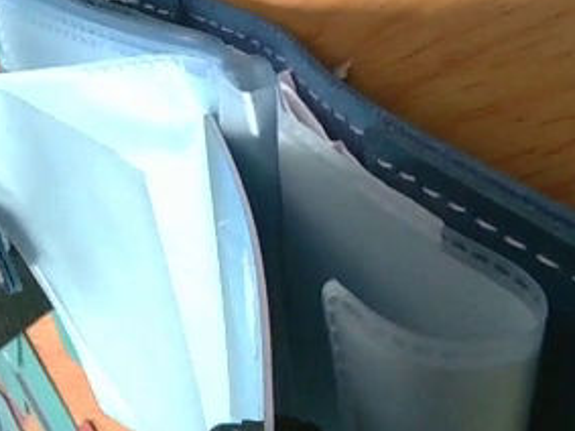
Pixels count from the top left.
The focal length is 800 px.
distance from camera to the spot at pixel (116,238) (centimeters): 13.7
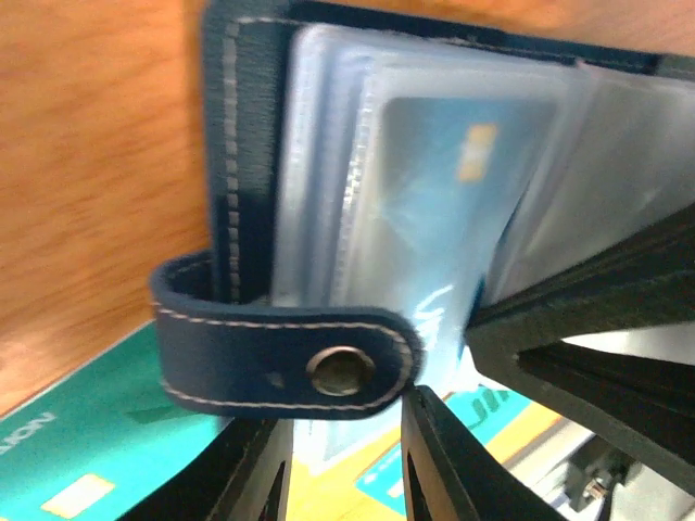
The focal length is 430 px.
distance from camera to the spot at pixel (146,252) (centimeters): 7.1
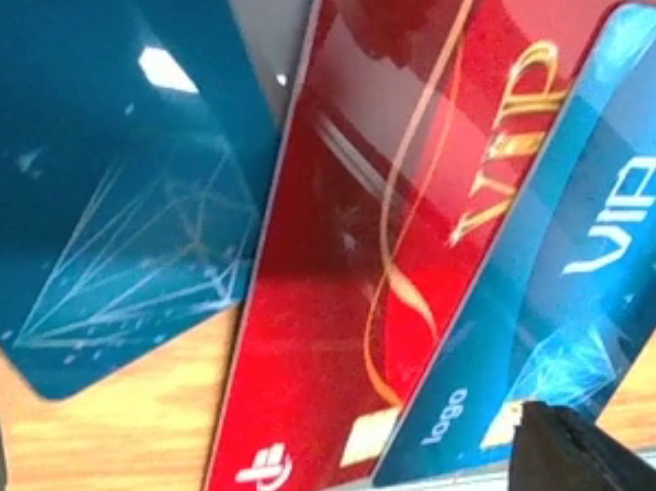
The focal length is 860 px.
distance from camera to the spot at pixel (437,415) (centimeters): 14.4
